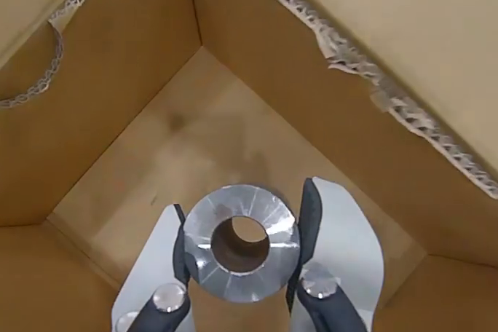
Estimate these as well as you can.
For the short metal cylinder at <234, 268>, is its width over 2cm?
Yes.
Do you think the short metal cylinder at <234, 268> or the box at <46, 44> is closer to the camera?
short metal cylinder
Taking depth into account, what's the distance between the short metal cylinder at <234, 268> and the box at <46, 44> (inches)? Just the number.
6.1
